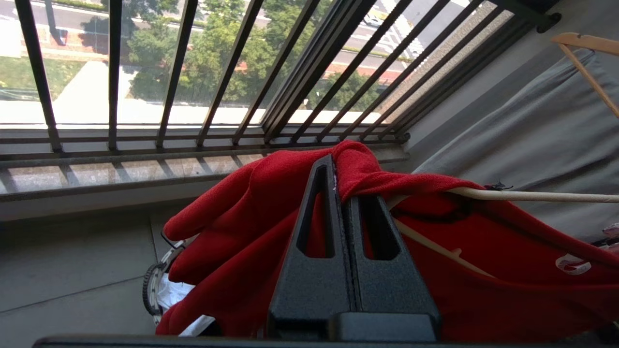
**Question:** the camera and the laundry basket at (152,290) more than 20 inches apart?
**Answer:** yes

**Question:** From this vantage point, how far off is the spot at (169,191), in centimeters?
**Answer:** about 117.3 centimeters

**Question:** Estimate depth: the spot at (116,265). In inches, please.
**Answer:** about 44.1 inches

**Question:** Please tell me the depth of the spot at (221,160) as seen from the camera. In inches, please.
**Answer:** about 47.5 inches

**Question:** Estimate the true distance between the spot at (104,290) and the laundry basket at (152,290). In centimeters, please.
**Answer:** about 39.2 centimeters

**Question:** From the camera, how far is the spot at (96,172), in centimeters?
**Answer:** about 96.8 centimeters

